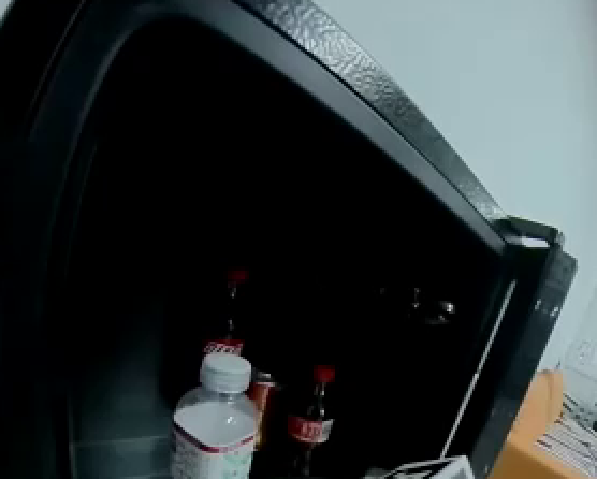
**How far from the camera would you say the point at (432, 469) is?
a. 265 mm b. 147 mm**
b

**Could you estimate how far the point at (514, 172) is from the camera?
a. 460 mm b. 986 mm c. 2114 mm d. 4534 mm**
b

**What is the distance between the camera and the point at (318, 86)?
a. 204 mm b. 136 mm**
b

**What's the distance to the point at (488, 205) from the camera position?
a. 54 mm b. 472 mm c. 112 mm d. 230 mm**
d

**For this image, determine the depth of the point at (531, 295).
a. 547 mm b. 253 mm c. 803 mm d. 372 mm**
b

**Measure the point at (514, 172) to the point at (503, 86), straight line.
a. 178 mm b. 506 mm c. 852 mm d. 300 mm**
d

